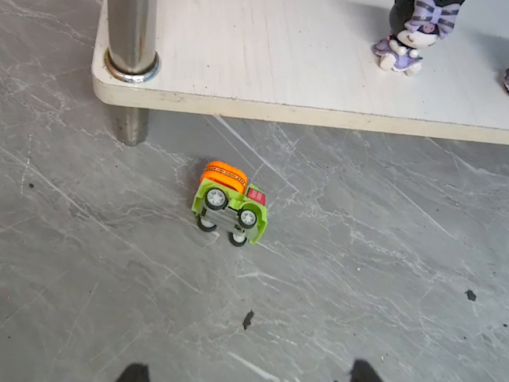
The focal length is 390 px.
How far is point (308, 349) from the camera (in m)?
0.23
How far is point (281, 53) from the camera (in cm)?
26.1
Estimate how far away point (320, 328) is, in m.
0.24
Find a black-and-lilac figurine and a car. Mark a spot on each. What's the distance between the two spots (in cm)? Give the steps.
Black-and-lilac figurine: pixel (424, 17), depth: about 24.1 cm
Car: pixel (230, 202), depth: about 23.9 cm
Gap across the image: about 16.0 cm
Depth gap = 24.1 - 23.9 = 0.2 cm
Total distance = sqrt(gap across the image^2 + depth gap^2) = sqrt(16.0^2 + 0.2^2) = 16.0 cm
